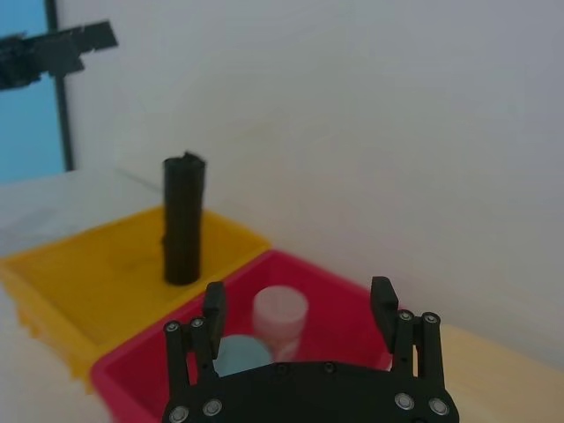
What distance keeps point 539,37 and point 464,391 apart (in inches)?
12.95

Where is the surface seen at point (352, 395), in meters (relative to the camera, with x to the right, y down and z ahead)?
(0.020, 0.054, 0.100)

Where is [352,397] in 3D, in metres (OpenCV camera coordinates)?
(0.020, 0.054, 0.100)

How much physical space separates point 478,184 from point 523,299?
0.433ft

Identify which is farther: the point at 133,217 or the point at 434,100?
the point at 133,217

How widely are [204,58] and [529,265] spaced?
0.47 meters

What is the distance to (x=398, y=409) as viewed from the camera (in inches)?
3.80

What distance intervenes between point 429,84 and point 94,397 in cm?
44.2

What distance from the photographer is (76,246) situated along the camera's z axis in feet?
1.31

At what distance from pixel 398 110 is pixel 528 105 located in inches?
4.70

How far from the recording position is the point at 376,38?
373 millimetres

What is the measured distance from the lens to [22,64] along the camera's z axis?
22.9 centimetres

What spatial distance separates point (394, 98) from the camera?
15.04 inches

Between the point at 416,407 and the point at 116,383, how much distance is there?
0.23m

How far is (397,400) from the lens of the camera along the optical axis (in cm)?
9.9

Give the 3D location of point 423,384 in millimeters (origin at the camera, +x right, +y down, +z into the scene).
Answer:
(43, 53, 105)

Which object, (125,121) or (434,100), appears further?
(125,121)

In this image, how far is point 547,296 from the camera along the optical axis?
35.2 centimetres

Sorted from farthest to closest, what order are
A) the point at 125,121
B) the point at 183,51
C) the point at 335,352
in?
the point at 125,121, the point at 183,51, the point at 335,352

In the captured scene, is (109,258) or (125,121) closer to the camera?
(109,258)

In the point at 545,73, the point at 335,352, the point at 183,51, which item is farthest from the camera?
the point at 183,51

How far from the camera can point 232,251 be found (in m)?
0.45

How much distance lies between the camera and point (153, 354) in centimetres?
30.1
